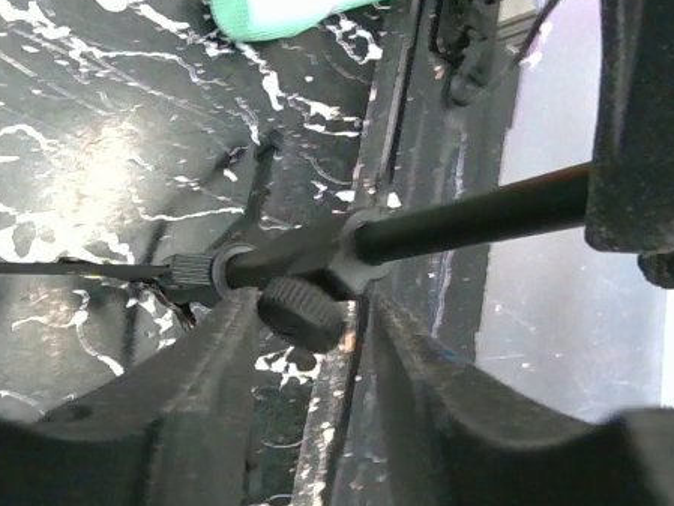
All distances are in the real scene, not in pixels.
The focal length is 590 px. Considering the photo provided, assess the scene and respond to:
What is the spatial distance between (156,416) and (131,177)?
0.776 feet

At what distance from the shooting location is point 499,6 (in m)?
0.497

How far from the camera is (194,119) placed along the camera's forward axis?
1.017 ft

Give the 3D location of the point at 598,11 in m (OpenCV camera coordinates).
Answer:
(0.281, -0.260, 0.628)

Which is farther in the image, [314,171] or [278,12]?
[314,171]

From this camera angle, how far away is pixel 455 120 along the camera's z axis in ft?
1.515

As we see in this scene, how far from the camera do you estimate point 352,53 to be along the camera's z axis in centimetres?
38.9

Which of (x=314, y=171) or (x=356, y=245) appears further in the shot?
(x=314, y=171)

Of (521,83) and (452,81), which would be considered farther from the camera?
(521,83)

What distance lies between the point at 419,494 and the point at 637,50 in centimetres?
6.6

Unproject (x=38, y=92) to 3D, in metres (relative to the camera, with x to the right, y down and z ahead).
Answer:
(-0.135, -0.073, 0.258)

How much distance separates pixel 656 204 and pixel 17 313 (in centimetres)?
25.4

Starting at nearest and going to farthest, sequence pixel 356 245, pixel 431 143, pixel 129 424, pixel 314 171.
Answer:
pixel 129 424 < pixel 356 245 < pixel 314 171 < pixel 431 143

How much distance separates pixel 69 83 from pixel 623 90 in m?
0.258

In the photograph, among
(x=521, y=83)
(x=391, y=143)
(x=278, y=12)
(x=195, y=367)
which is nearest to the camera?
(x=195, y=367)

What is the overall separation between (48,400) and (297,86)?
0.726 ft

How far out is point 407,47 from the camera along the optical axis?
16.92 inches

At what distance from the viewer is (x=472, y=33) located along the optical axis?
46.6cm

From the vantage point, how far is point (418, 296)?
0.428m

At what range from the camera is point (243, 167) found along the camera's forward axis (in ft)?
1.083

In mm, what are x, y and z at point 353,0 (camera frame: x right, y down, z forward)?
(10, -154, 355)

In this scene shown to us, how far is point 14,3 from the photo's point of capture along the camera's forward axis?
9.92 inches

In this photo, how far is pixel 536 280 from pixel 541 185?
0.455 meters
